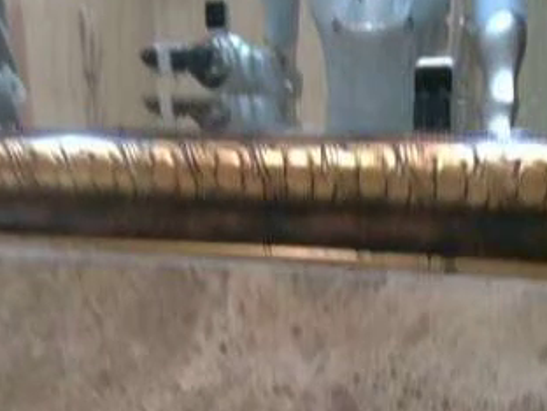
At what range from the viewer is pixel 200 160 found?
32.5cm

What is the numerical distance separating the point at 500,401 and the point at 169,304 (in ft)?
0.655

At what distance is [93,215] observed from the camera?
1.162ft

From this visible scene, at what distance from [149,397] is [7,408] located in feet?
0.360

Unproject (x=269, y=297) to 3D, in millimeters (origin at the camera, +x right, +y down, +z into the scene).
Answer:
(-3, 41, 337)

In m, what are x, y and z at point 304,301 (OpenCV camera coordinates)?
(0.017, 0.042, 0.332)

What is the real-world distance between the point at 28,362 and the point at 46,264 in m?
0.055

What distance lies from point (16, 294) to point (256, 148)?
18.5 cm

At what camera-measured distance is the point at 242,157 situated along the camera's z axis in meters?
0.320

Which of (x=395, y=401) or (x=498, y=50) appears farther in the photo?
(x=498, y=50)

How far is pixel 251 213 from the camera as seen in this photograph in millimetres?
329

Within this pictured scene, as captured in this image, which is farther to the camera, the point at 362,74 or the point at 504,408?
the point at 362,74

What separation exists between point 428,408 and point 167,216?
17.5 cm

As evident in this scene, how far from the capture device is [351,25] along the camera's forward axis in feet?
3.462

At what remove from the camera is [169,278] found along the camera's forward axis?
351 mm

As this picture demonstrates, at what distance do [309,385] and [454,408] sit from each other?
8.4 cm

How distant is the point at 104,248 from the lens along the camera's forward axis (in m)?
0.362

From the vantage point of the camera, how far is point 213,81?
3.155ft

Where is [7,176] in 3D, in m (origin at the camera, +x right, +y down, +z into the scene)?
(-0.165, -0.013, 0.356)

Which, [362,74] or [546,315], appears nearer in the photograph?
[546,315]

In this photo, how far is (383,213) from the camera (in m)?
0.310
